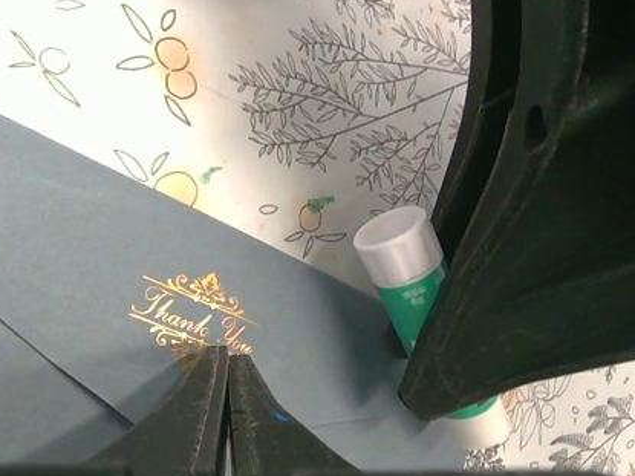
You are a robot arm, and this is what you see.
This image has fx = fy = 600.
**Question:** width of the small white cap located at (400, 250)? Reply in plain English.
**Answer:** From the image, the width of the small white cap located at (400, 250) is estimated at 0.019 m.

